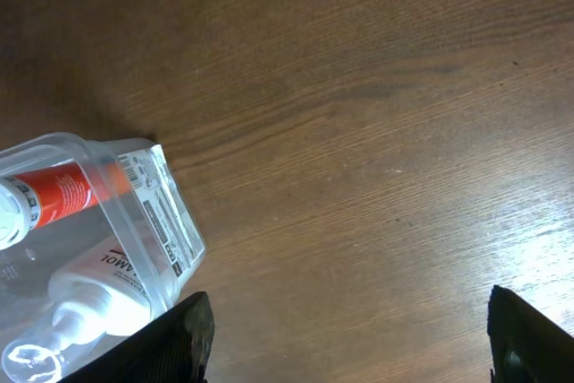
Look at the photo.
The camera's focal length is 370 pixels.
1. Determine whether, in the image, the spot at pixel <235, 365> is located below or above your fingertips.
below
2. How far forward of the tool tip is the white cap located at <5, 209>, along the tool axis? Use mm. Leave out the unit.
66
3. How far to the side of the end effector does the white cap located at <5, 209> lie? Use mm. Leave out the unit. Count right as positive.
-145
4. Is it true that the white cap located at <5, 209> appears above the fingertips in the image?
yes
